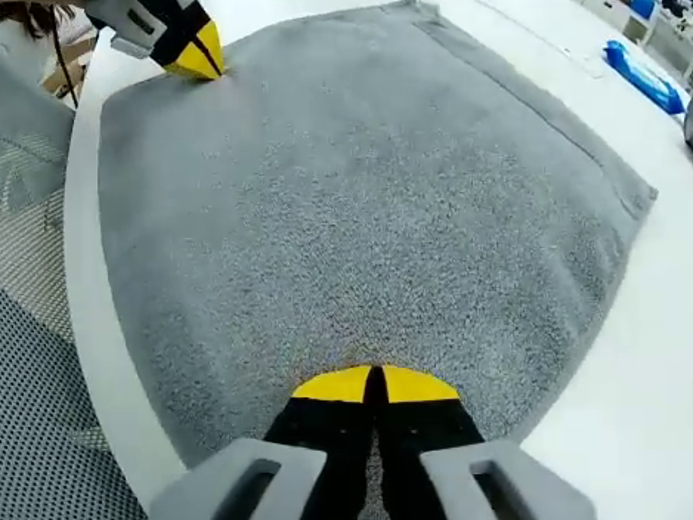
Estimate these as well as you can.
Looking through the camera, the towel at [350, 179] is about 16.3 cm away.
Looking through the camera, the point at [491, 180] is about 16.5 cm away.
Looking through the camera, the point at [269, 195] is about 15.8 cm away.
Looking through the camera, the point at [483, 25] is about 27.7 cm away.
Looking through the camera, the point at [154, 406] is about 11.4 cm away.
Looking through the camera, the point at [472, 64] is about 22.6 cm away.
